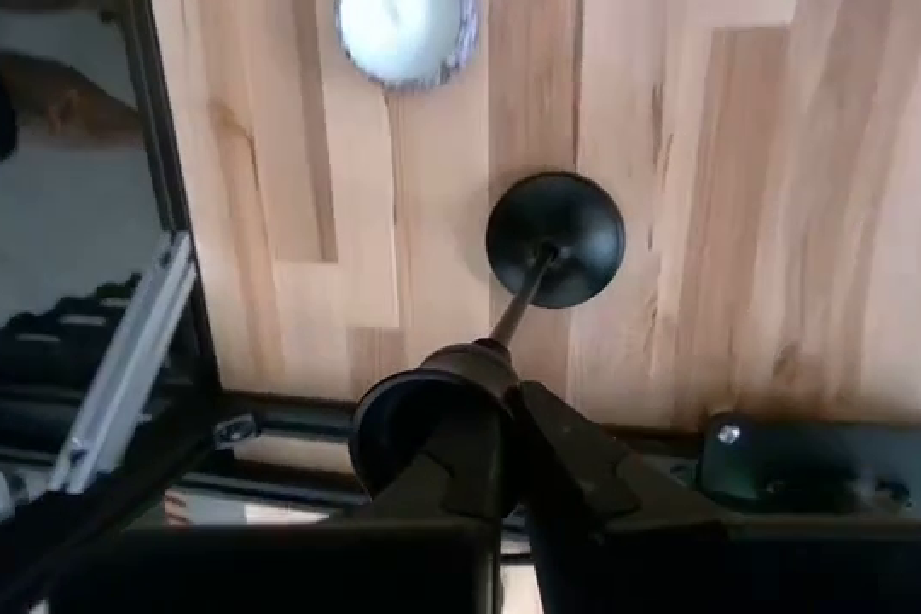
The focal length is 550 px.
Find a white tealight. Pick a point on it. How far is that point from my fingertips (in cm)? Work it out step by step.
Where the fingertips would meet: at (516, 401), depth ~ 10.9 cm
White tealight: at (401, 33), depth ~ 24.3 cm
Ahead = object depth - fingertip depth = 24.3 - 10.9 = 13.4 cm
Right of the fingertips ~ -3.8 cm
Down from the fingertips ~ -14.0 cm
Total distance = sqrt(ahead**2 + right**2 + down**2) = sqrt(13.4**2 + (-3.8)**2 + (-14.0)**2) = 19.7 cm
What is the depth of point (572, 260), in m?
0.27
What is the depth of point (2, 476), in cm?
46.9
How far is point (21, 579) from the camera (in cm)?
22.8
